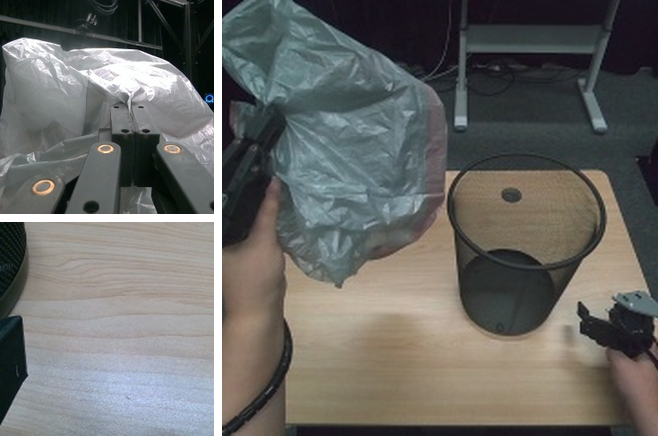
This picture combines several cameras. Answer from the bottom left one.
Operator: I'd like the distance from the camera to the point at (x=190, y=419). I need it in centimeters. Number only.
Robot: 13
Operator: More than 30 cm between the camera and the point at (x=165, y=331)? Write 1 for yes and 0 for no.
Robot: 0
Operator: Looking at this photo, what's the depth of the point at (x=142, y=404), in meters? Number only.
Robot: 0.13
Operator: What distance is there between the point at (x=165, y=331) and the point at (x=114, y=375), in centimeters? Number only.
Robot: 4
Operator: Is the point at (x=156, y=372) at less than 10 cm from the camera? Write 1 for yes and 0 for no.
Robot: 0
